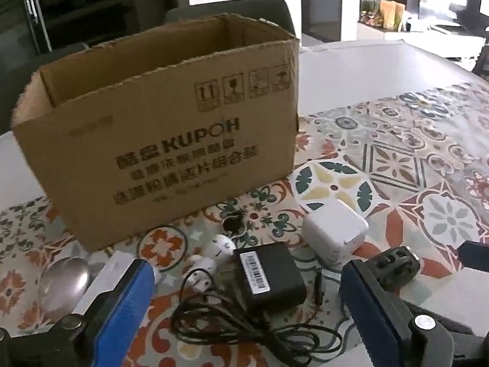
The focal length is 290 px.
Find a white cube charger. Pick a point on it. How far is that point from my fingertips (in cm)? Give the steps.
Where the fingertips would meet: at (246, 262), depth: about 13.1 cm
White cube charger: at (333, 231), depth: about 22.3 cm
Ahead = object depth - fingertip depth = 22.3 - 13.1 = 9.2 cm
Right of the fingertips: about 6.9 cm
Down from the fingertips: about 0.1 cm
Distance = sqrt(ahead^2 + right^2 + down^2) = sqrt(9.2^2 + 6.9^2 + 0.1^2) = 11.5 cm
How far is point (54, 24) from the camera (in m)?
2.11
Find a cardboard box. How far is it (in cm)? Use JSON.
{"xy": [139, 131], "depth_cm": 20.0}
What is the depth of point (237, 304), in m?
0.19
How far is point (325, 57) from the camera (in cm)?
59.2
